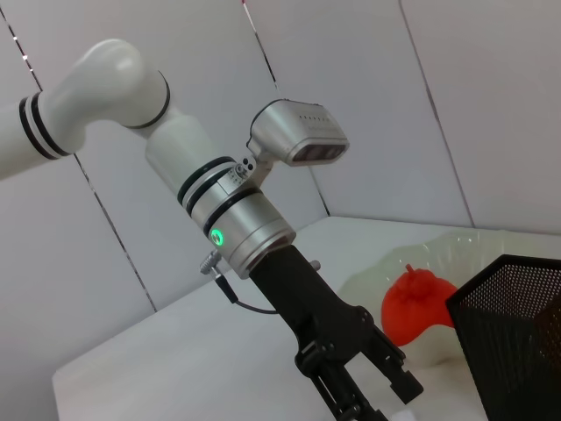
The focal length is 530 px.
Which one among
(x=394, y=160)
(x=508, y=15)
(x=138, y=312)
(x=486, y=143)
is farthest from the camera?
(x=138, y=312)

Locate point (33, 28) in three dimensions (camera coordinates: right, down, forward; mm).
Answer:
(-414, -301, 878)

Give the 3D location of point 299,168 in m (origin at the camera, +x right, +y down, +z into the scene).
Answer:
(0.027, -0.090, 1.101)

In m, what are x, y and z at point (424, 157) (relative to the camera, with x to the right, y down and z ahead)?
(0.206, -0.081, 0.795)

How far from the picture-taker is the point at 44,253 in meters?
0.924

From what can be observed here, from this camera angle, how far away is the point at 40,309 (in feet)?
3.045

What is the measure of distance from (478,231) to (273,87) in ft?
1.872

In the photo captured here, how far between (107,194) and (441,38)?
2.034 ft

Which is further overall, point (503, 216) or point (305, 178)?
point (305, 178)

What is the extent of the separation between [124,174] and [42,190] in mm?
138

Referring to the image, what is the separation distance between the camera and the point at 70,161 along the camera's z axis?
3.053 ft

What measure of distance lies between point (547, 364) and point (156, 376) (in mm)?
532

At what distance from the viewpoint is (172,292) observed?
102.3 centimetres

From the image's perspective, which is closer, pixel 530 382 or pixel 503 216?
pixel 530 382

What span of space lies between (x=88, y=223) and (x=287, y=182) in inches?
15.39

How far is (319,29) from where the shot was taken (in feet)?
2.865

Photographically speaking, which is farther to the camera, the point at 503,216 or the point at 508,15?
the point at 503,216

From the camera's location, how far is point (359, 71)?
83.3 centimetres

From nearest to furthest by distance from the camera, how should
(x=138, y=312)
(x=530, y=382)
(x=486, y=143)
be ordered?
(x=530, y=382)
(x=486, y=143)
(x=138, y=312)

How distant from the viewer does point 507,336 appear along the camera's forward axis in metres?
0.352

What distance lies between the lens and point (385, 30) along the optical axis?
0.748 metres

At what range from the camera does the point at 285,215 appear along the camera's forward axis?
1097mm

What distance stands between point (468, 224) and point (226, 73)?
532 millimetres
